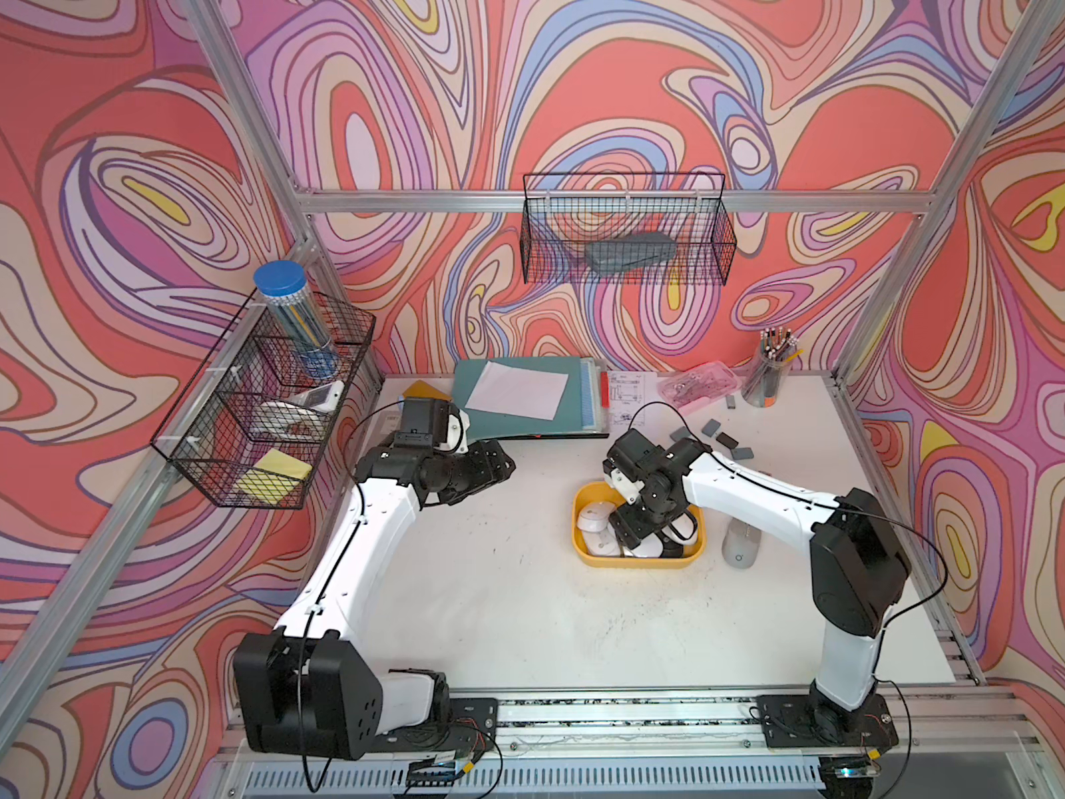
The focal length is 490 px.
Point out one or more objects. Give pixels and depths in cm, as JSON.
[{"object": "white tape dispenser", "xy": [301, 415], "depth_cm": 71.8}, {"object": "blue lid pencil jar", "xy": [291, 300], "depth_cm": 72.4}, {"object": "aluminium base rail", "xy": [550, 746], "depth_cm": 73.5}, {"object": "pink plastic clip box", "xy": [692, 387], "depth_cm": 119.5}, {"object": "dark eraser in basket", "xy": [606, 256], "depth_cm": 90.4}, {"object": "green folder stack", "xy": [582, 409], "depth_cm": 112.4}]
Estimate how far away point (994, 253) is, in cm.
79.8
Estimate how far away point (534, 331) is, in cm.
116.5
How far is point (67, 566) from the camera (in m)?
0.52
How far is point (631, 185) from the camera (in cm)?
91.8
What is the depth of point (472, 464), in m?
0.72
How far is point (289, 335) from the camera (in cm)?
77.5
